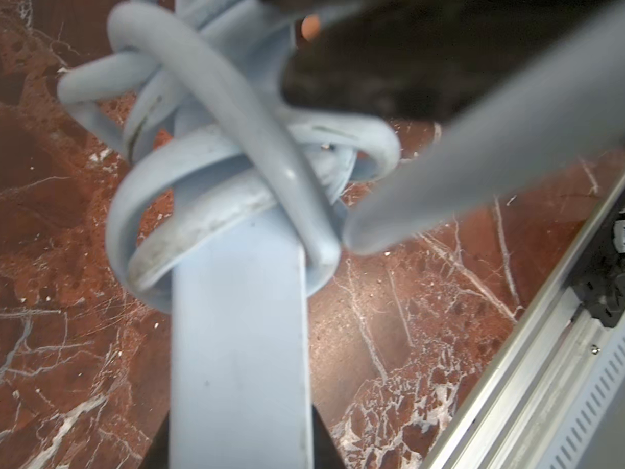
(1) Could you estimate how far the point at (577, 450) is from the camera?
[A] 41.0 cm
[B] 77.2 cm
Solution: A
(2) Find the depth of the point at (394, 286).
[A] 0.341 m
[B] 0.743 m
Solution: A
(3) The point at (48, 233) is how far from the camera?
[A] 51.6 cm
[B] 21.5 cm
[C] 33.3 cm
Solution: B
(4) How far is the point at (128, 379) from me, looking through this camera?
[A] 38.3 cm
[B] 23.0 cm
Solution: B
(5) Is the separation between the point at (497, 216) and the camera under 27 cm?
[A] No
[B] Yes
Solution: A
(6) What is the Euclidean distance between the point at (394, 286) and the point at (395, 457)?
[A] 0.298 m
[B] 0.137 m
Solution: B
